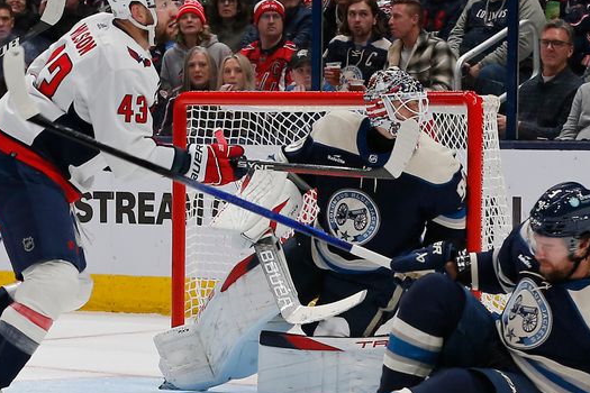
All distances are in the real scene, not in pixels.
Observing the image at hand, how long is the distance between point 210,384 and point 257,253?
1.45 feet

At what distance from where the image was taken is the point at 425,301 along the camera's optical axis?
19.7 feet

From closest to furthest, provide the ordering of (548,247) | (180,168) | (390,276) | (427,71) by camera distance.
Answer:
1. (548,247)
2. (180,168)
3. (390,276)
4. (427,71)

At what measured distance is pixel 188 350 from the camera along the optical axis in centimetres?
863

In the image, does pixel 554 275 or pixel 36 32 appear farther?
pixel 36 32

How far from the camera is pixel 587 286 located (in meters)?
5.93

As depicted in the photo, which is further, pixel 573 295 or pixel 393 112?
pixel 393 112

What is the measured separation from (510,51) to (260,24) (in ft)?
6.13

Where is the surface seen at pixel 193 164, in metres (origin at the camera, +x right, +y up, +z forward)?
(-0.24, 0.08, 7.34)

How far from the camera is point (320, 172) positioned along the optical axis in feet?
27.3

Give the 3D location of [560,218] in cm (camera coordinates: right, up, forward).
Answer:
(50, -4, 577)

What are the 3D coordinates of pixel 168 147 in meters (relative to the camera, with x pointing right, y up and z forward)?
(-0.31, 0.12, 7.39)

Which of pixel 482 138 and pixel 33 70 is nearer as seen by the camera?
pixel 33 70

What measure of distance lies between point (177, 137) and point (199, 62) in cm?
343

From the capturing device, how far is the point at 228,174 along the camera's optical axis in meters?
7.44

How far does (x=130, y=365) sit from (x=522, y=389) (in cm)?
407

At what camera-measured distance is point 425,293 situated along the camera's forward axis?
6.00 metres

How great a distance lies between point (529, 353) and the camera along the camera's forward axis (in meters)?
6.05

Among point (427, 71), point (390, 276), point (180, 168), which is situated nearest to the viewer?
point (180, 168)

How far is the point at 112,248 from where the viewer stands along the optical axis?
1319 centimetres

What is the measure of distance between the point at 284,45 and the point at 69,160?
6.02 metres

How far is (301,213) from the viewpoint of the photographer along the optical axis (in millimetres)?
8899

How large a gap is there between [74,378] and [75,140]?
2.24m
